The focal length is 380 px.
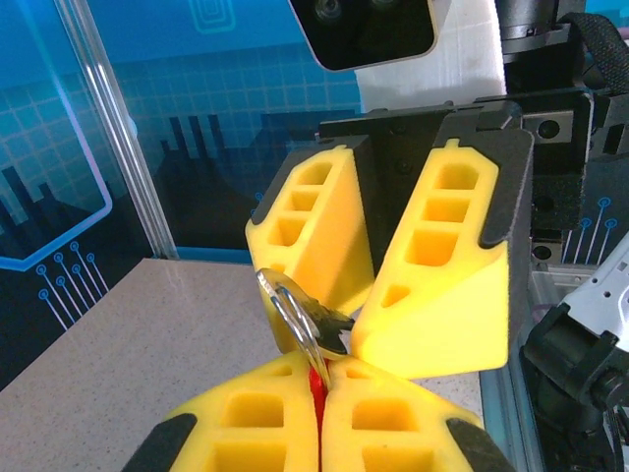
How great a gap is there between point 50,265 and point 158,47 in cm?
43.0

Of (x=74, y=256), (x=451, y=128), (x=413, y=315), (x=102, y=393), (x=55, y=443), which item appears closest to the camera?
(x=413, y=315)

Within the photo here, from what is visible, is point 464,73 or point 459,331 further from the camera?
point 464,73

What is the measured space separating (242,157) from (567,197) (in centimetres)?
68.0

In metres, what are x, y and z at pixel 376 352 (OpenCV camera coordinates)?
(0.013, 0.023, 0.077)

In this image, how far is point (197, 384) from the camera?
0.556m

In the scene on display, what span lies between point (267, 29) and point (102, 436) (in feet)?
2.102

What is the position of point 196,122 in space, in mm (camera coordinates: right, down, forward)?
(-228, -218, 735)

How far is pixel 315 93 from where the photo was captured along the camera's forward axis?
2.118 feet

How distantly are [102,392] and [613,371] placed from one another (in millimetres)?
640

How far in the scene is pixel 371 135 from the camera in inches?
5.34

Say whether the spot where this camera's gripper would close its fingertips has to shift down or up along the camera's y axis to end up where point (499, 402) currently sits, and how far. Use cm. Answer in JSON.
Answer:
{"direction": "down", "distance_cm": 17.6}

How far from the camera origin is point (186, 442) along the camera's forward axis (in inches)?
2.23

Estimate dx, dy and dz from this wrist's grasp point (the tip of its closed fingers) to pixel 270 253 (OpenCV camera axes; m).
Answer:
(-0.013, -0.029, 0.011)

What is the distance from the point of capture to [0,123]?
1.893 ft

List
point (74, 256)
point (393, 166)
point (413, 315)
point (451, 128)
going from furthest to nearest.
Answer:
1. point (74, 256)
2. point (393, 166)
3. point (451, 128)
4. point (413, 315)

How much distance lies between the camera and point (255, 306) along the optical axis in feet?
2.265

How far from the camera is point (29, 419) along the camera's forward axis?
1.767 ft

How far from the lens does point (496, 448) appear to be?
0.056 metres

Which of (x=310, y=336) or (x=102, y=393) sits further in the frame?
(x=102, y=393)

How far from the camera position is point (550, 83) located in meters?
0.176

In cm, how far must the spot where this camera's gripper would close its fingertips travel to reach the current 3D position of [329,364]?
1.3

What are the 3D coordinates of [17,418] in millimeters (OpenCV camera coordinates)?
(-425, 262, 542)

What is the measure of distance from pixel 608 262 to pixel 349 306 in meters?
0.368

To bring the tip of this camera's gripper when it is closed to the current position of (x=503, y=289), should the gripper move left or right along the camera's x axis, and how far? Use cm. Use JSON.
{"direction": "right", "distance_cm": 3.8}

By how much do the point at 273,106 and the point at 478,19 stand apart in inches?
23.61

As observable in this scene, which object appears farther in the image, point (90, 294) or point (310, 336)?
point (90, 294)
